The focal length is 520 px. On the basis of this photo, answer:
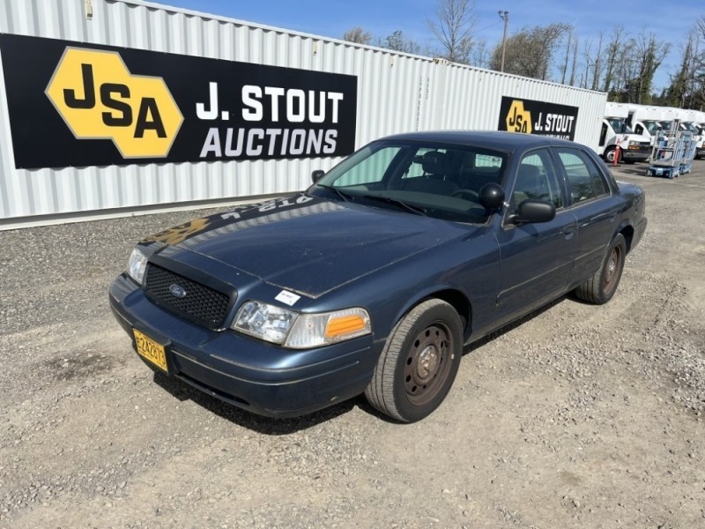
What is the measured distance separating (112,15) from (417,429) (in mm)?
6767

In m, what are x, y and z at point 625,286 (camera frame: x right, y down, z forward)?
(3.14, 0.25, 6.03)

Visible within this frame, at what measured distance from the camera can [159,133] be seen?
7754mm

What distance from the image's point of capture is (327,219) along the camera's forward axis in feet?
11.4

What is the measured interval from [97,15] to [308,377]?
651 cm

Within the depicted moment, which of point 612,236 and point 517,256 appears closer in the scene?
point 517,256

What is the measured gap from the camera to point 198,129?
8.16m

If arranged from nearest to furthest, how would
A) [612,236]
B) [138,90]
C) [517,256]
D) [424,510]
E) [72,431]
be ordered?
[424,510], [72,431], [517,256], [612,236], [138,90]

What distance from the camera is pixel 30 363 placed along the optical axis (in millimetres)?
3594

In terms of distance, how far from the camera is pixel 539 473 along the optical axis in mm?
2762

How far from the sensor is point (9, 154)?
652 centimetres

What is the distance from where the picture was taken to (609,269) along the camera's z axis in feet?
17.4

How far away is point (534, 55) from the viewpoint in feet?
172

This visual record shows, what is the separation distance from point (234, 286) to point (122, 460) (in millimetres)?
1074

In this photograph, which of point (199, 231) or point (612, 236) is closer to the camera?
point (199, 231)

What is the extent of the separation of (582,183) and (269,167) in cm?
588

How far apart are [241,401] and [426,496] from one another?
1018mm

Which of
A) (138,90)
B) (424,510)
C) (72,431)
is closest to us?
(424,510)

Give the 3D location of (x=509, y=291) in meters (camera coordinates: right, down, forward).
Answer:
(1.09, 0.19, 3.62)

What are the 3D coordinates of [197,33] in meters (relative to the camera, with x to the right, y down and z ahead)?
(-2.31, -3.43, 7.80)

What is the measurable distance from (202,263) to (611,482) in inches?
96.2

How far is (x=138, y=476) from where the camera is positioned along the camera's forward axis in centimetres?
258
